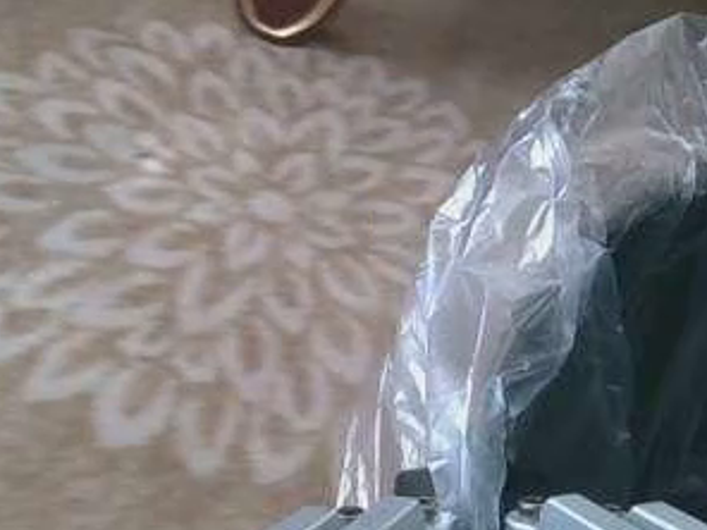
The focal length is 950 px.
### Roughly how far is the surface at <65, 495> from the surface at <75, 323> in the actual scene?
Best guess: 0.113 m.

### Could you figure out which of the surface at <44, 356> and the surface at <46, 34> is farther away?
The surface at <46, 34> is more distant.

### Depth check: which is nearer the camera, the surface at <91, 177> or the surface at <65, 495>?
That's the surface at <65, 495>.

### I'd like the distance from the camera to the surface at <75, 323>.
Roughly 0.565 m from the viewpoint.

